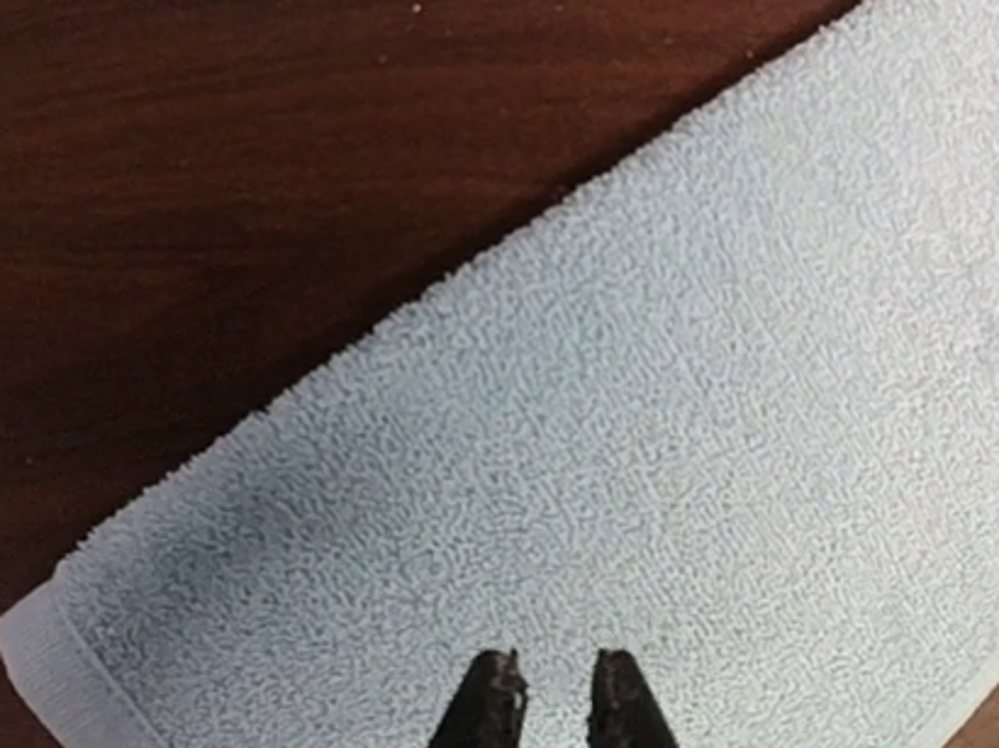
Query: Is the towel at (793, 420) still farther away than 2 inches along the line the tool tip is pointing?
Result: Yes.
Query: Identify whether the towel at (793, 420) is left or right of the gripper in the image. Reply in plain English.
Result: Going by the photo, right.
